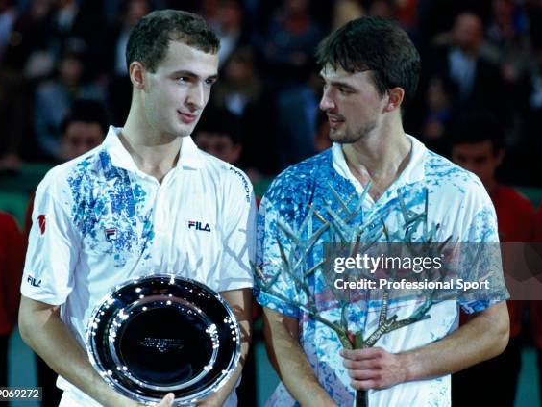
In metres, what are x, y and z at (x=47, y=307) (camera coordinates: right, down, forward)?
(-0.78, 0.36, 7.55)

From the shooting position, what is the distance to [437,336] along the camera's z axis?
7.52m

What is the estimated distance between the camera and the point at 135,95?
25.6 feet

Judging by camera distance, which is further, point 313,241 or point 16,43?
point 16,43

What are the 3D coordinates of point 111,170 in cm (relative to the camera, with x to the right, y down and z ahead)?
(-57, -12, 769)

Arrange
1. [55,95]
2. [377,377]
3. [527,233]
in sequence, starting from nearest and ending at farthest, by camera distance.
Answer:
[377,377], [527,233], [55,95]

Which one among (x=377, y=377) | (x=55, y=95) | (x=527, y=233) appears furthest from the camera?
(x=55, y=95)

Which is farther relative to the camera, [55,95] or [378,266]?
[55,95]

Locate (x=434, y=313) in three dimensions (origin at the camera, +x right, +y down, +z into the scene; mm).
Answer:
(569, 380, 7516)

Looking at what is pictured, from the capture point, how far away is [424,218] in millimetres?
7485

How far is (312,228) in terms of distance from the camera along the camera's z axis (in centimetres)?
760

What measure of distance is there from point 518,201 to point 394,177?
395cm

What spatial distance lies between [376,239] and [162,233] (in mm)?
760

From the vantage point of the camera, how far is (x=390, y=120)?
7785mm

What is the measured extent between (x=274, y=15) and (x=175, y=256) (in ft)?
43.4

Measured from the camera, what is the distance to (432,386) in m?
7.51

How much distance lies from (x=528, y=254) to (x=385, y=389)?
4272 mm

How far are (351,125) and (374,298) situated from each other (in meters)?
0.62

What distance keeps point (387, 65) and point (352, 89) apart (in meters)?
0.15

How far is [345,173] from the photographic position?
775cm

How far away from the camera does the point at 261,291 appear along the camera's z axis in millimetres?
7660

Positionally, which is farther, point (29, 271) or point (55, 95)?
point (55, 95)

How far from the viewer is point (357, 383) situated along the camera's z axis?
7055 millimetres
